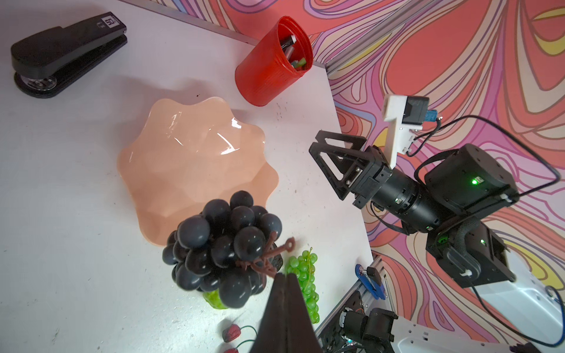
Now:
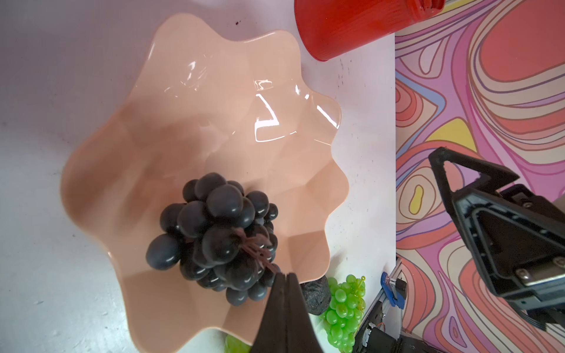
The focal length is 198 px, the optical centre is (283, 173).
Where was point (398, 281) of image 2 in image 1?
[370, 269]
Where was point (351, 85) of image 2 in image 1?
[290, 117]
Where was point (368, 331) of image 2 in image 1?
[344, 313]
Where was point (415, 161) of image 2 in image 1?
hidden
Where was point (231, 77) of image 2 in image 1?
[192, 122]
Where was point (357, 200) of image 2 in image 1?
[311, 198]
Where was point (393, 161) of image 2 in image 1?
hidden
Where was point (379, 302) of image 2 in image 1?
[357, 291]
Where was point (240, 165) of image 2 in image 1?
[205, 170]
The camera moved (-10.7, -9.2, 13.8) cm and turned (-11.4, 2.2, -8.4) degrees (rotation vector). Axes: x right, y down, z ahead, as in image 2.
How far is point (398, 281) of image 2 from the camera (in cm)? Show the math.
Same point in image 1: (370, 269)
Lens distortion: small, but non-square pixels can throw off triangulation
Depth by eye ≈ 55.0 cm
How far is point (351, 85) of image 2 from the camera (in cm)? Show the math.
Same point in image 1: (290, 117)
Lens distortion: small
With the camera's turn undone = (290, 117) rotated by (11.4, -2.2, 8.4) degrees = (294, 73)
Parallax in x = 294 - 351 = -57 px
Pixels from centre = 294 - 283 = 11 px
Depth = (focal length · move right - pixels from centre · move ahead) / parallax = (198 · (-10.7) - 11 · 13.8) / (-57) = (-2118.6 - 151.8) / (-57) = -2270.4 / (-57) = 39.8 cm
